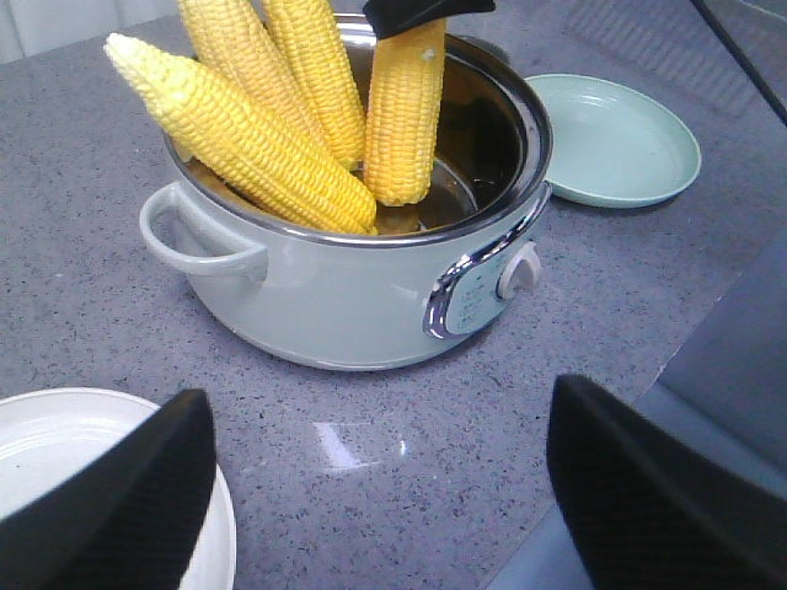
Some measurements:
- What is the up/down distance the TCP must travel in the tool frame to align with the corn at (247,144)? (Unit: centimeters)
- Up: 1.5 cm.
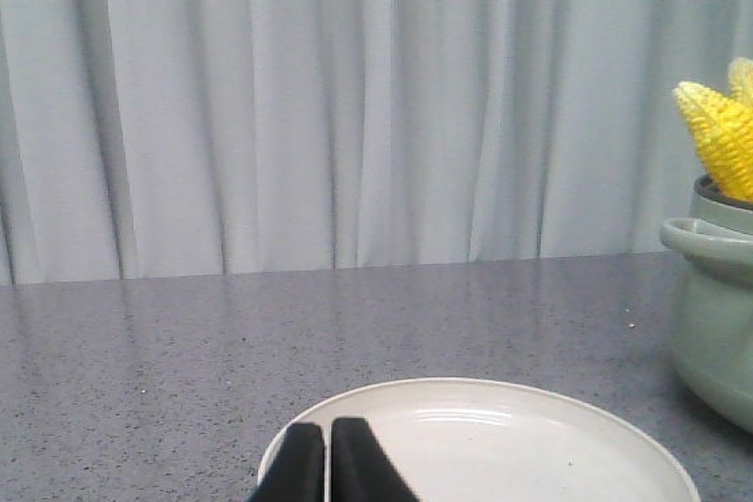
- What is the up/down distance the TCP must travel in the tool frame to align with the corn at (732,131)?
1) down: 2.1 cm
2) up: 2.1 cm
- 2)
